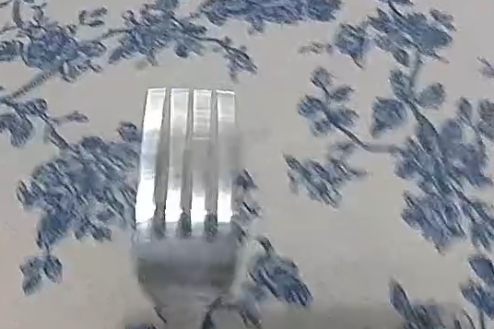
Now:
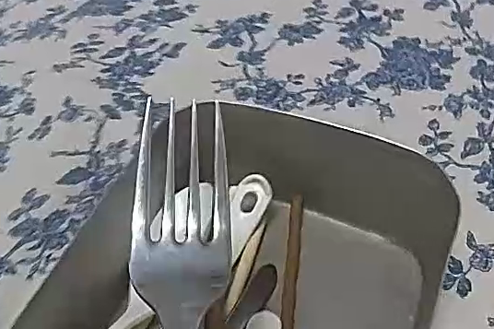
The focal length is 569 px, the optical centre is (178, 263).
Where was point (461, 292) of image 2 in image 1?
out of view
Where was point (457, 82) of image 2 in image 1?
out of view
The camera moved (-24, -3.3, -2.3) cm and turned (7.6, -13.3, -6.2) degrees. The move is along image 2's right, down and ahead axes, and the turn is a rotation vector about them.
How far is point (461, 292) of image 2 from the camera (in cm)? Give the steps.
Same point in image 1: out of view, so can't triangulate
Depth ≈ 22.1 cm
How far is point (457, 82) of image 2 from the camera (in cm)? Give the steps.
Same point in image 1: out of view, so can't triangulate
Depth ≈ 30.0 cm
